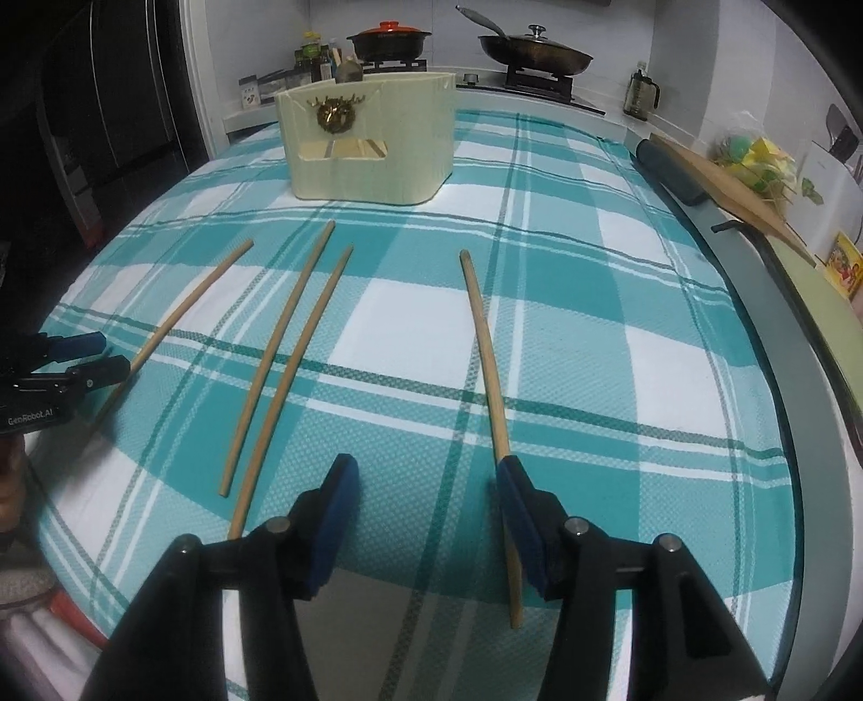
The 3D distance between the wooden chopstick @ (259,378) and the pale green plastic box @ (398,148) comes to 21.5 centimeters.
